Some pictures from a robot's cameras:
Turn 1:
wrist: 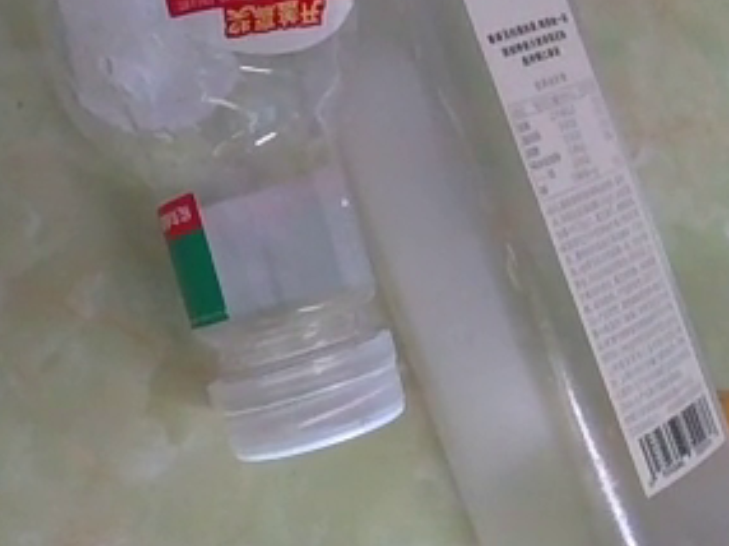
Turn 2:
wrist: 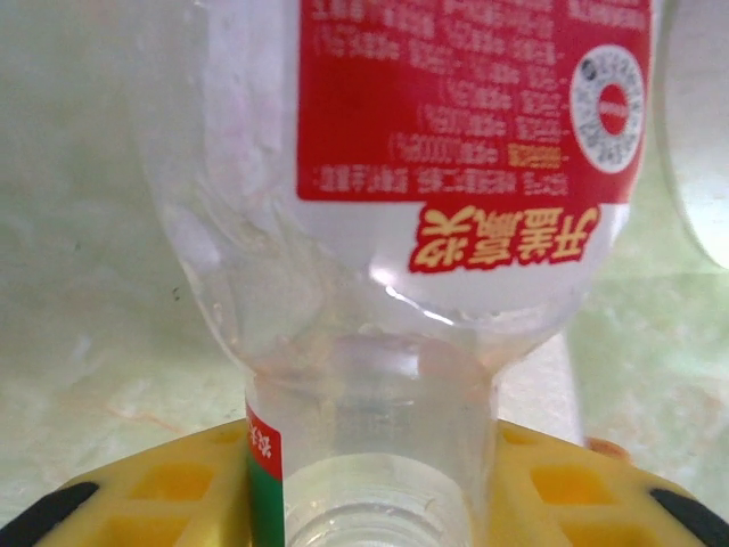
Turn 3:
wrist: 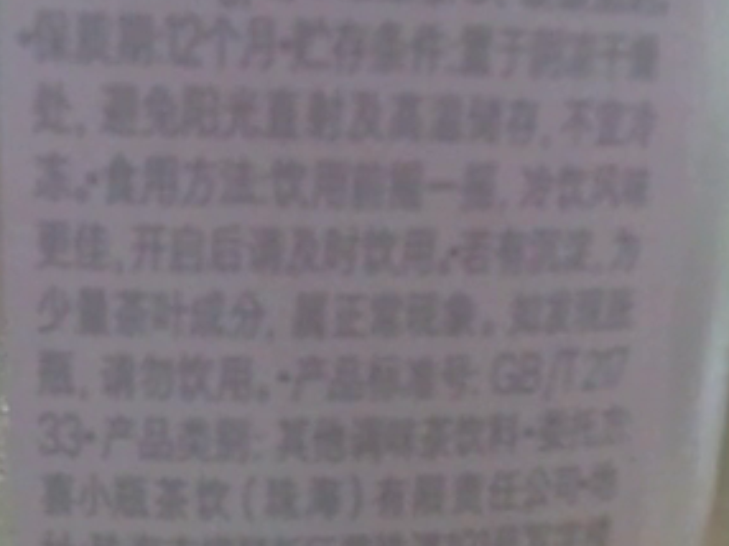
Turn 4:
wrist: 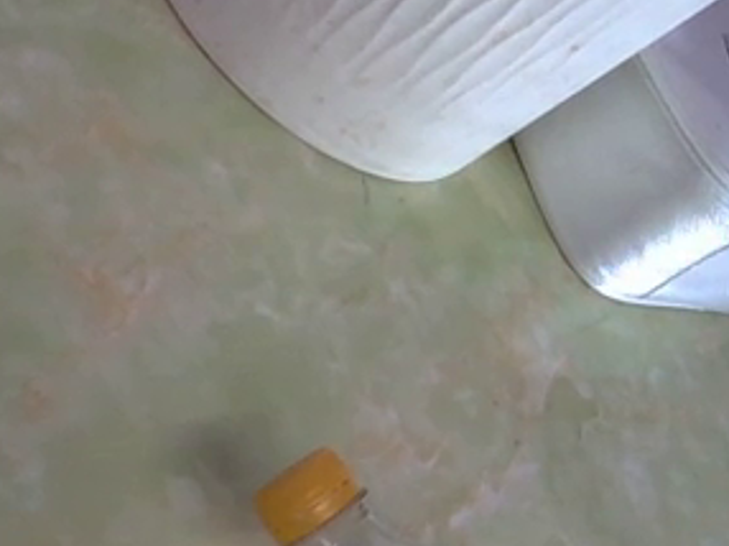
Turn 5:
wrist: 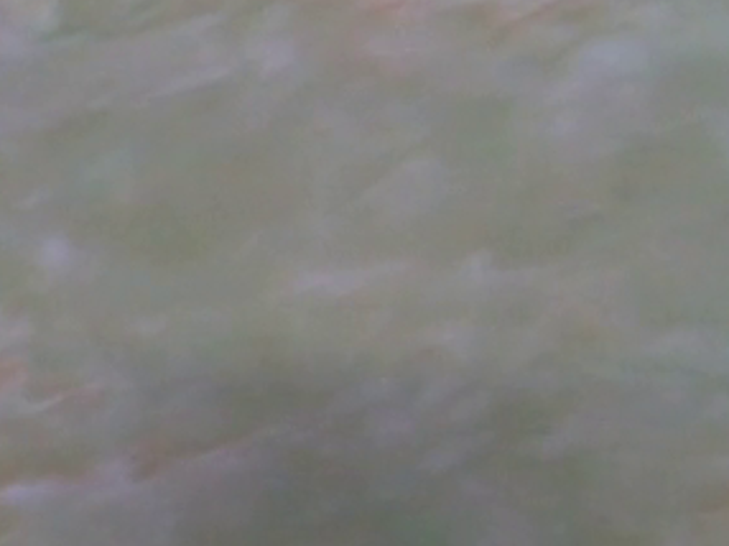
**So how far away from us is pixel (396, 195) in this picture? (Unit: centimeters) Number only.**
26.4

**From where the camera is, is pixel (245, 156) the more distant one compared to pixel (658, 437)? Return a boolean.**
True

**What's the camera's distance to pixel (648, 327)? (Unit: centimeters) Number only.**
23.2

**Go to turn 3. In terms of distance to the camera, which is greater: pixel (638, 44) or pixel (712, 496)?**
pixel (712, 496)

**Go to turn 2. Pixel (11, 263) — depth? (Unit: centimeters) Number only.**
11.6

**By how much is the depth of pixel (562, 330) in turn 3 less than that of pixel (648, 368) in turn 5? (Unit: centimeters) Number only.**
17.4

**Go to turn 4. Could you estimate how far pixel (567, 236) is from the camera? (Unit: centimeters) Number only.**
54.5

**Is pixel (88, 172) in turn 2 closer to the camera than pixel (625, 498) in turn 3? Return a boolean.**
False

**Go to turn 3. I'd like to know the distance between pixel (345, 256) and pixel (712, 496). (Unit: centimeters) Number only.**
10.0

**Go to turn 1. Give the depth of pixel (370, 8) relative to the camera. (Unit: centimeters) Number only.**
23.6

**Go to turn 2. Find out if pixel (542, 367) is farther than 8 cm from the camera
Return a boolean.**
True

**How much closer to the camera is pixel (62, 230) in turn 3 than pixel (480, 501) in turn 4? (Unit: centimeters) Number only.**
35.5

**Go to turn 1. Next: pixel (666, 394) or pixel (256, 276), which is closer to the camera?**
pixel (256, 276)

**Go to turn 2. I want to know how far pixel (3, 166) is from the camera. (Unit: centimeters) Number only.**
11.6

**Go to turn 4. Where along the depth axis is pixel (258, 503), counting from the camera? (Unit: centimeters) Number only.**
29.3

